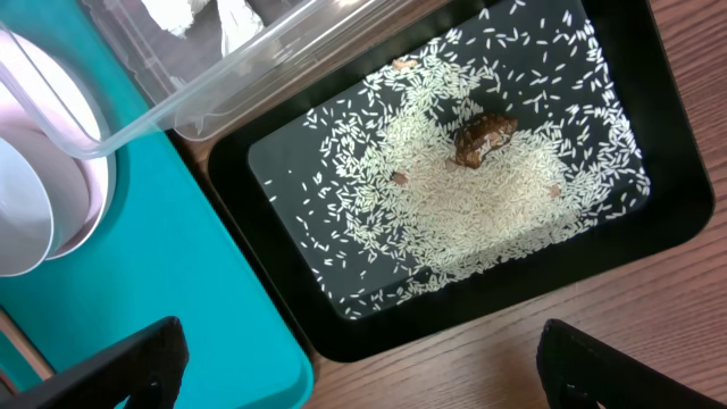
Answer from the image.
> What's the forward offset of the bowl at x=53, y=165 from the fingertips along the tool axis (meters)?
0.182 m
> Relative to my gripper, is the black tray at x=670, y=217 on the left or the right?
right
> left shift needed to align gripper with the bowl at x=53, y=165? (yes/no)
yes
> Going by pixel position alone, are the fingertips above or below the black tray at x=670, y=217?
below
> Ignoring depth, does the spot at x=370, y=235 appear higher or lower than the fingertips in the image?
higher
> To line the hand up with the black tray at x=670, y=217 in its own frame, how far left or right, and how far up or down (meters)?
right by 0.199 m; down by 0.035 m
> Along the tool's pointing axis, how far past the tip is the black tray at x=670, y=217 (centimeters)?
14.0 cm
